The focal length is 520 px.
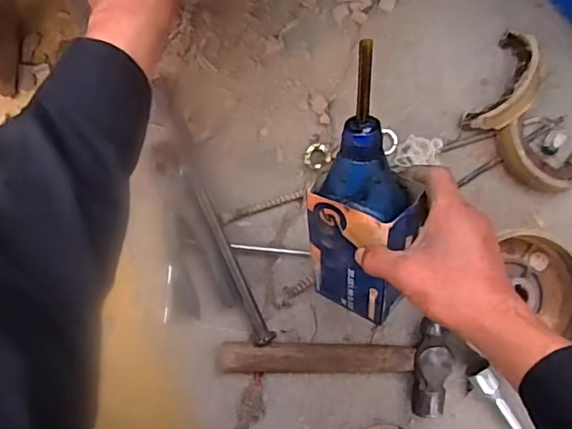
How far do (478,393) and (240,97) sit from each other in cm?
42.5

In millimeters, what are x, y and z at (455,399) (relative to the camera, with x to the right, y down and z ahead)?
(192, 210, 577)

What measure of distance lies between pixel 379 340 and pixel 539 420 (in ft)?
0.877

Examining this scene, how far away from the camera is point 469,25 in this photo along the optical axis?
1.993 feet

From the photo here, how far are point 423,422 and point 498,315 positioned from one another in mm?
293

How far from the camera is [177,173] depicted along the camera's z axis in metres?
0.566

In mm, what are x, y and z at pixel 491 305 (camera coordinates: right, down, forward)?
(133, 60, 335)

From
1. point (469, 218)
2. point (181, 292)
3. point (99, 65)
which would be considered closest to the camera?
point (99, 65)

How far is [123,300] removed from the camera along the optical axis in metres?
0.552

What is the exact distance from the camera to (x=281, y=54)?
0.593 m

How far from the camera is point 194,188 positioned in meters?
0.557

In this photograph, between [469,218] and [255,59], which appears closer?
[469,218]

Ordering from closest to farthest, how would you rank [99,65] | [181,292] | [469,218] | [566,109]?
[99,65] → [469,218] → [181,292] → [566,109]

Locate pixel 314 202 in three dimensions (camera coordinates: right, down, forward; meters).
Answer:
(0.023, -0.008, 0.431)

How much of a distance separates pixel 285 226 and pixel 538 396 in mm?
320

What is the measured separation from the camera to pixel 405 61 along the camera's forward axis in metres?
0.610

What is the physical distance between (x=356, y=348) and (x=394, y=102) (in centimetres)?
27.9

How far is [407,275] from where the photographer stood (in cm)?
36.6

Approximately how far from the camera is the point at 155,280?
555mm

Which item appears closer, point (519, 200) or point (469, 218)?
point (469, 218)

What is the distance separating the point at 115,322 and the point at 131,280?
1.89 inches

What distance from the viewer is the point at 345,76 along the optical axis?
59.5 centimetres
